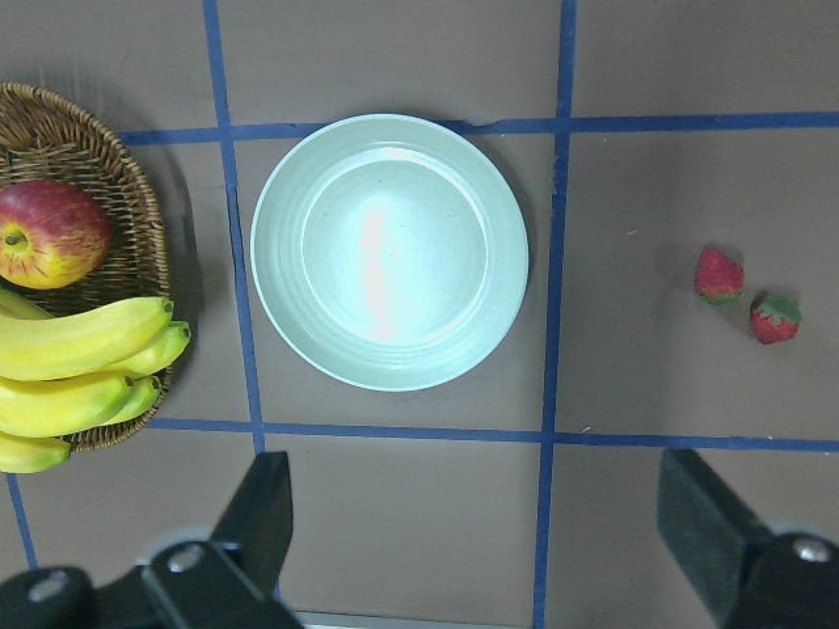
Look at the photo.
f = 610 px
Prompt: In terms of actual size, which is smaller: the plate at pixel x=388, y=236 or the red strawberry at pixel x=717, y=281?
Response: The red strawberry

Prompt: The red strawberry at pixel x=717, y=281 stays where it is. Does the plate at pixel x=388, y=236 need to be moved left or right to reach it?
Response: Right

